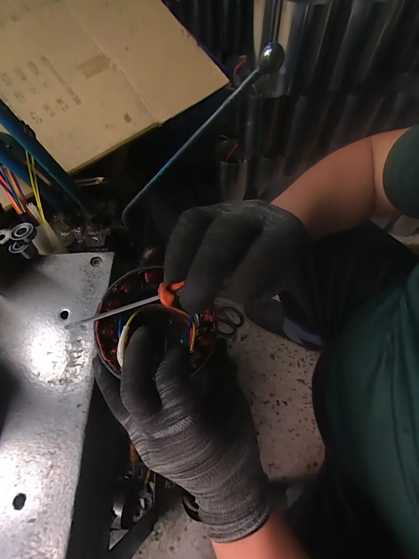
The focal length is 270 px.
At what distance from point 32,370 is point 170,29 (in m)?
0.870

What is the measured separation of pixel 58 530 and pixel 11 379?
0.609 feet

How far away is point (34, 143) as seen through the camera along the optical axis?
1.444 feet

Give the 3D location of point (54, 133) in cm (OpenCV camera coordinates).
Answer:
(-35.8, -33.8, 61.5)

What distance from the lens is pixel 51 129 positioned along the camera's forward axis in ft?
2.021

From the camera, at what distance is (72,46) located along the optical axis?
0.665m

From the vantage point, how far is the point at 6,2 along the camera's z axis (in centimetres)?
67.0

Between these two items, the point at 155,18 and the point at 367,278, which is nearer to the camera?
the point at 367,278

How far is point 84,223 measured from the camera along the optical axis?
0.616 meters

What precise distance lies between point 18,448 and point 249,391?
0.573 m

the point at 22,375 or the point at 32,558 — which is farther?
the point at 22,375

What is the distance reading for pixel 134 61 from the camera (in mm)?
815

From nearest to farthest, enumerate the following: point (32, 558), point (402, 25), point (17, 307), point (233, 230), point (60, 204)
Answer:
point (233, 230) → point (32, 558) → point (17, 307) → point (60, 204) → point (402, 25)

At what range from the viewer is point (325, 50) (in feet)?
2.059

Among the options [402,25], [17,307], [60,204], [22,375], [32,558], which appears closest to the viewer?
[32,558]

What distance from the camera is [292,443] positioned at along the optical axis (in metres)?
0.701

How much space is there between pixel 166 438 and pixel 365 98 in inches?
36.55

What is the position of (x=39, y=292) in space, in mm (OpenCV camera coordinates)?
(-278, 21, 435)

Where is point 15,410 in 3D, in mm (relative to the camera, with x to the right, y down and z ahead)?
(-250, 169, 343)

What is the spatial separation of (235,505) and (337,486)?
0.232m

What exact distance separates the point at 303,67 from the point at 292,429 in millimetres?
901

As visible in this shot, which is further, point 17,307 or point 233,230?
point 17,307

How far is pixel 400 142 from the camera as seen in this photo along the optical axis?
1.047 ft
